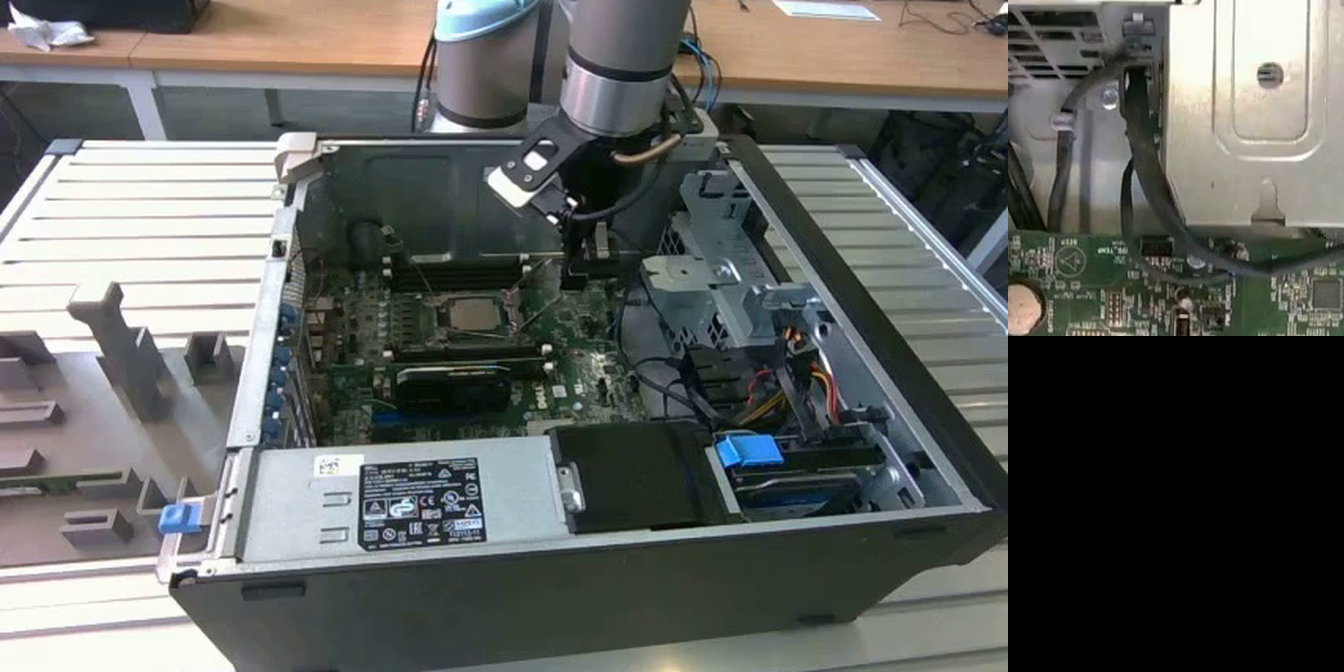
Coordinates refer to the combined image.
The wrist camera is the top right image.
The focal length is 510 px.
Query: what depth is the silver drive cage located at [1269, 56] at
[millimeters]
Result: ~125 millimeters
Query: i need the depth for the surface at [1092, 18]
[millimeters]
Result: ~138 millimeters
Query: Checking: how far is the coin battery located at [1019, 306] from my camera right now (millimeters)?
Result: ~192 millimeters
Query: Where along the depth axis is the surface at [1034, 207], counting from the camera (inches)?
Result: ~8.3 inches
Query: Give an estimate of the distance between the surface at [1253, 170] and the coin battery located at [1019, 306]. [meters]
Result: ~0.117 meters
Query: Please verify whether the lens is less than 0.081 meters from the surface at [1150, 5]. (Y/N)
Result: N
